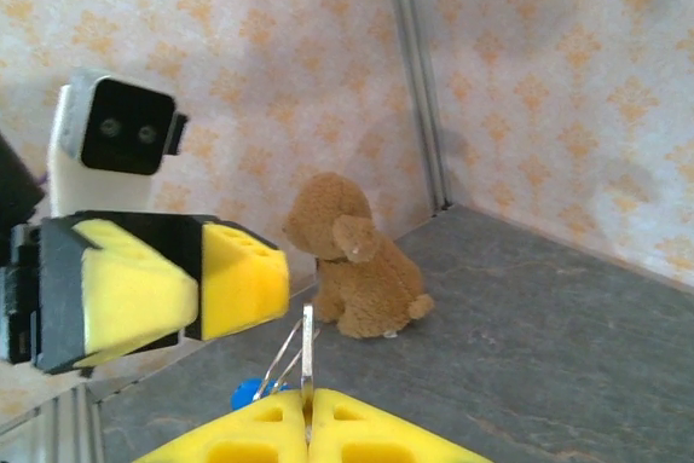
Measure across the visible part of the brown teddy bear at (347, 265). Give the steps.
Actual size ≈ 22.5 cm
Endpoints: (297, 195), (395, 331)
Size in the image = √((395 - 297)² + (331 - 195)²) = 168 px
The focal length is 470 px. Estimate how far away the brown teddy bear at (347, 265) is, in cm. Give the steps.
Distance = focal length · actual size / size in the image = 470 · 22.5 / 168 = 62.9 cm
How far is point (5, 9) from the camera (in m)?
0.561
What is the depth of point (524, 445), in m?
0.466
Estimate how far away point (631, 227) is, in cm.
62.1
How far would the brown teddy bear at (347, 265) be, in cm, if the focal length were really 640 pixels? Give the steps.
Distance = focal length · actual size / size in the image = 640 · 22.5 / 168 = 85.7 cm
